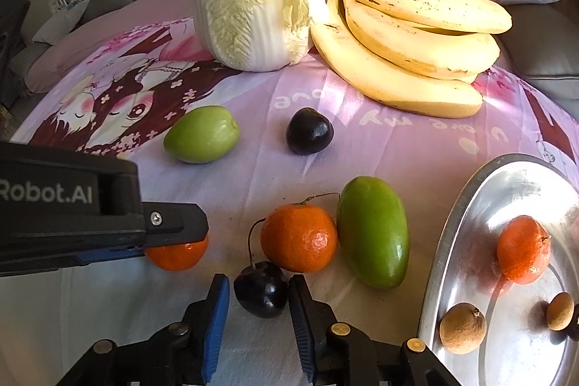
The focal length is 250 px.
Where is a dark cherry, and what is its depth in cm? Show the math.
Position in the image: (261, 288)
Opposite edges: (252, 262), (271, 318)
Span in the image = √((271 − 252)² + (318 − 262)²) = 59 px
Real span ≈ 2.8 cm
Distance = focal length × real span / span in the image = 250 × 2.8 / 59 = 11.9 cm
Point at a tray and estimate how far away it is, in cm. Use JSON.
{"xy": [453, 220], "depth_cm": 9.2}
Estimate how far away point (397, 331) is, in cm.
10.2
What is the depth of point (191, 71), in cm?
24.0
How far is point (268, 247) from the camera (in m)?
0.116
